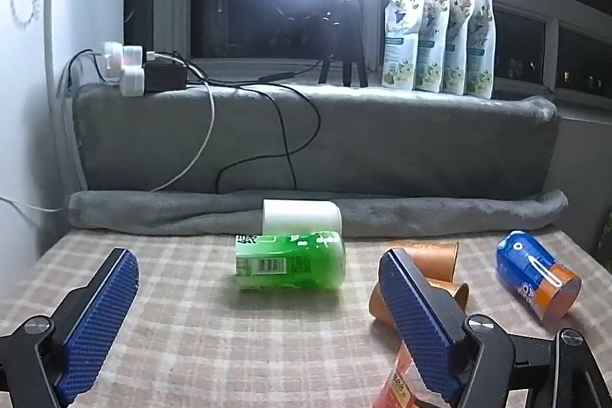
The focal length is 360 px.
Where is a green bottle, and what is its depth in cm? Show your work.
Position in the image: (299, 261)
Opposite edges: (235, 260), (344, 260)
Size in the image = 344 − 235 = 109 px
Real size ≈ 11.4 cm
Depth = focal length × real size / size in the image = 360 × 11.4 / 109 = 37.7 cm
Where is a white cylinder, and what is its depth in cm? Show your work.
Position in the image: (283, 216)
Opposite edges: (263, 217), (341, 217)
Size in the image = 341 − 263 = 78 px
Real size ≈ 9.6 cm
Depth = focal length × real size / size in the image = 360 × 9.6 / 78 = 44.3 cm
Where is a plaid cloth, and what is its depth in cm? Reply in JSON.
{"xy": [264, 385], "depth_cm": 25.4}
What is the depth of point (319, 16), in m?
1.204
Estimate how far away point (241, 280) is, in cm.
36.0
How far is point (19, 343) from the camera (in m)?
0.059
